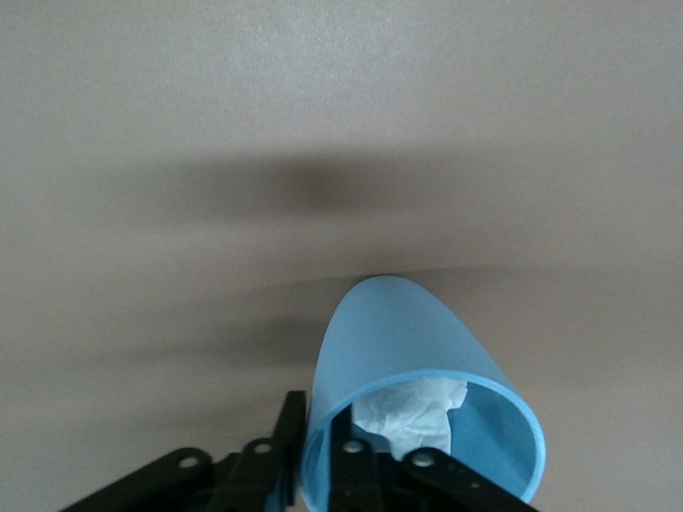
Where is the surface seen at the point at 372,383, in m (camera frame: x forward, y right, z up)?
(0.126, 0.009, -0.037)

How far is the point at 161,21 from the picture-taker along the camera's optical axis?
0.175m

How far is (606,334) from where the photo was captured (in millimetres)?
241

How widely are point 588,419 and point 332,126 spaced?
241 millimetres

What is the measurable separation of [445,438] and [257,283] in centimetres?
11.8

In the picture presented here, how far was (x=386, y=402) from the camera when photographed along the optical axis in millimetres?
184

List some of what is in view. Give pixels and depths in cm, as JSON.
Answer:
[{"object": "small matte blue tapered cup", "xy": [411, 374], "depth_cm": 12.6}]

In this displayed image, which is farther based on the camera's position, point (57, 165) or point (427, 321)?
point (57, 165)

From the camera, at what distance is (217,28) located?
17.7cm

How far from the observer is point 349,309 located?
0.640 feet

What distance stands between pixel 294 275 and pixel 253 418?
9.6 centimetres

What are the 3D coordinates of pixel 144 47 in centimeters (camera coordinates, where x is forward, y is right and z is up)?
(17.8, -8.7, 9.3)

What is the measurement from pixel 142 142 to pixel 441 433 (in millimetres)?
190

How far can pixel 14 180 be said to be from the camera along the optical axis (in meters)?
0.194

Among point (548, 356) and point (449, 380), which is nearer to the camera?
point (449, 380)

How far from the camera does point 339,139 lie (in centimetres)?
19.6

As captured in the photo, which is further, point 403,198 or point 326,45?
point 403,198

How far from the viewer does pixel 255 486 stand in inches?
3.71
